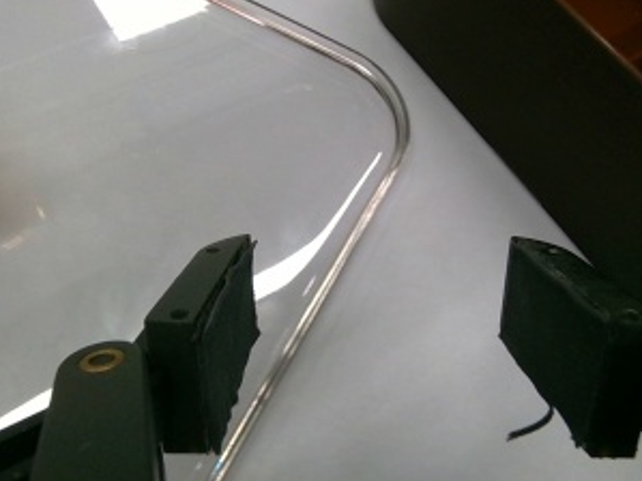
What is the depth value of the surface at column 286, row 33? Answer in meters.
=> 0.203m
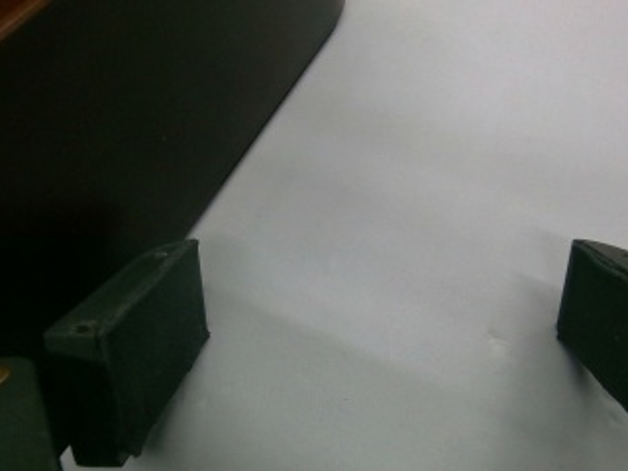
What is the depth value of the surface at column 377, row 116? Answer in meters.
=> 0.172m
